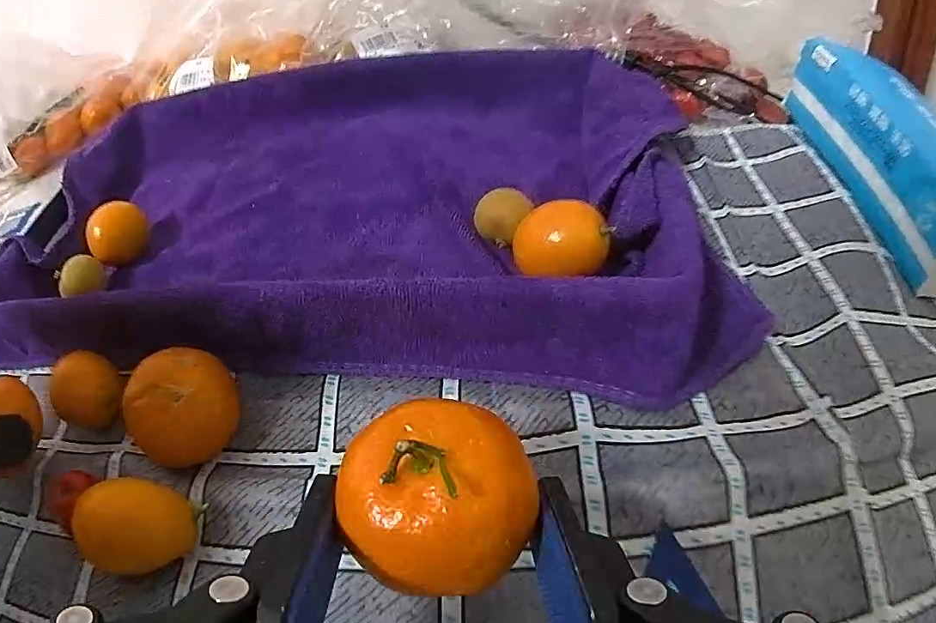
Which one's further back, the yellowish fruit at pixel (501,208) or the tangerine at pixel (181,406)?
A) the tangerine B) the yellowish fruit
B
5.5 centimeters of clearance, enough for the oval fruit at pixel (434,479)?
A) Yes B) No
A
